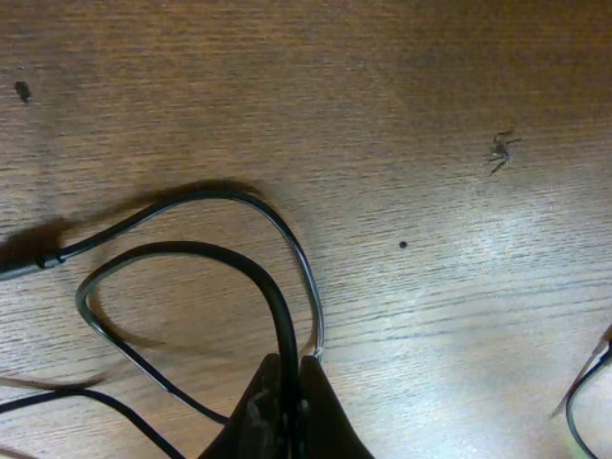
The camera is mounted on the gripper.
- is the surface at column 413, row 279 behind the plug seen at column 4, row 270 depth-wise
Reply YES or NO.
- YES.
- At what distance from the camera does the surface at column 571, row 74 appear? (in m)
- 0.143 m.
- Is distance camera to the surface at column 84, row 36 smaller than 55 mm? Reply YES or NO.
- NO.
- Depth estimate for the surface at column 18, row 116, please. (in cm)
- 10.9 cm.
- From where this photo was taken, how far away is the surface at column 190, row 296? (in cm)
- 15.7 cm.
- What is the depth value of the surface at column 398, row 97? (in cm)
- 13.3 cm.
